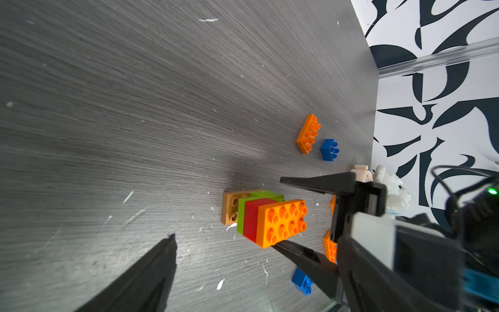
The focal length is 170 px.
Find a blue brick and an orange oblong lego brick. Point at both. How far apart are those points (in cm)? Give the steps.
Blue brick: pixel (300, 280), depth: about 29.3 cm
Orange oblong lego brick: pixel (305, 140), depth: about 29.4 cm
Offset across the image: about 22.1 cm
Depth offset = 29.4 - 29.3 = 0.1 cm
Total distance = sqrt(offset across the image^2 + depth offset^2) = sqrt(22.1^2 + 0.1^2) = 22.1 cm
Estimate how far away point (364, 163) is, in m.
0.59
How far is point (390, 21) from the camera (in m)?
0.55
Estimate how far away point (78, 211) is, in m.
0.12
